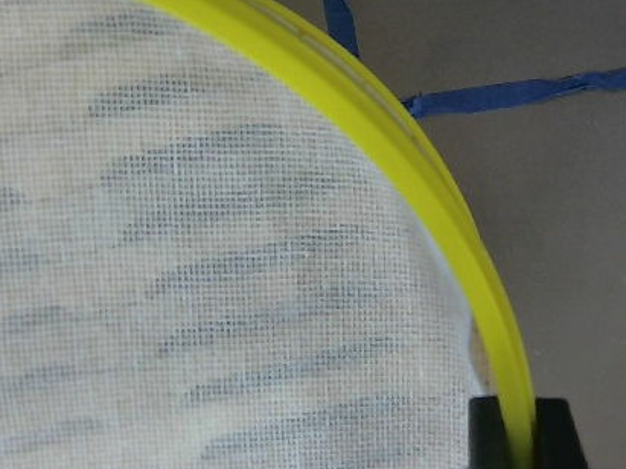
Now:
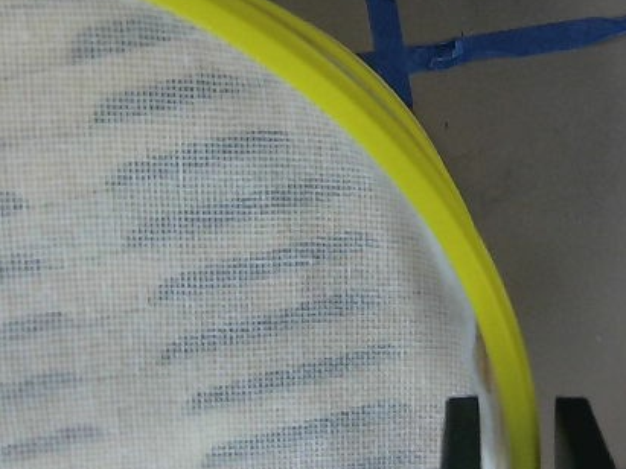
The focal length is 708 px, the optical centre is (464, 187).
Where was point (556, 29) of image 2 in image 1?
[503, 89]
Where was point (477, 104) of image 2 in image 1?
hidden
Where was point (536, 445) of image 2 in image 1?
moved
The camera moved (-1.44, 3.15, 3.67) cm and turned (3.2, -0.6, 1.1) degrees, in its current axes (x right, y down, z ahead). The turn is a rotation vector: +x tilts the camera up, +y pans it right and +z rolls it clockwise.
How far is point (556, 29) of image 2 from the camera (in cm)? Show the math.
Same point in image 1: (503, 89)
Lens distortion: small
Corrected for the turn = (503, 89) rotated by (-3.2, 0.6, -1.1) degrees = (509, 128)
Parallax in y = 128 - 29 = 99 px
Pixels from centre = 128 - 187 = -59 px
Depth = (focal length * move down - pixels from centre * move ahead) / parallax = (708 * 3.15 - (-59) * 3.67) / 99 = (2230.2 - (-216.53)) / 99 = 2446.73 / 99 = 24.7 cm
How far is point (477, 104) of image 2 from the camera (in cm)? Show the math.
Same point in image 1: hidden, so can't triangulate
Depth ~ 24.8 cm
